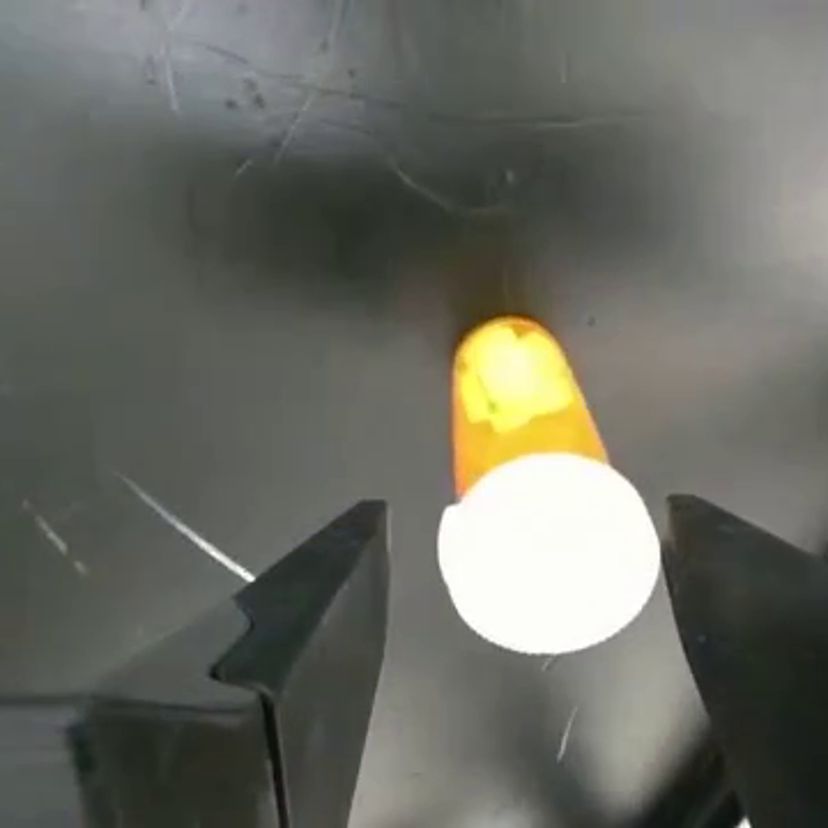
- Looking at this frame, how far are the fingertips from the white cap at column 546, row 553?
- 0.022 m
